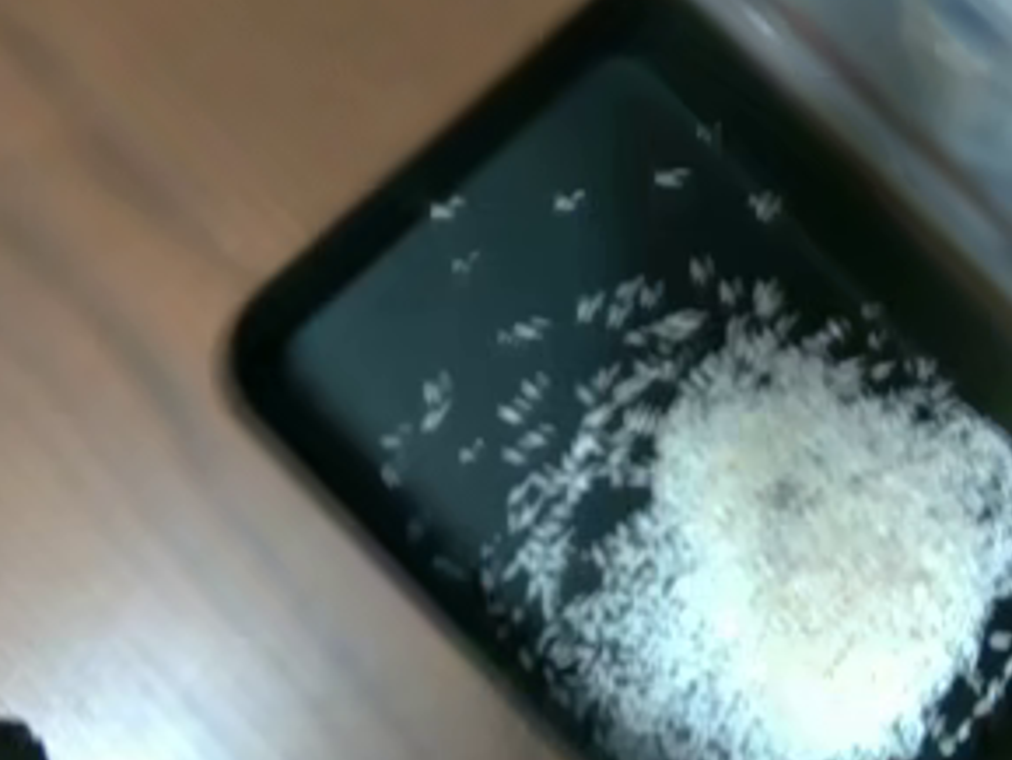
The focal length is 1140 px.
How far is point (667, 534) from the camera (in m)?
0.37
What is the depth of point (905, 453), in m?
0.38
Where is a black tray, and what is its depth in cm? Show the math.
Location: (639, 103)
Edges: (515, 695), (952, 285)
Span in the image = sqrt((952 - 515)^2 + (695 - 285)^2) = 599 px
True span ≈ 20.1 cm
Depth = focal length * true span / span in the image = 1140 * 20.1 / 599 = 38.3 cm
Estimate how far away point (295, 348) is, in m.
0.36
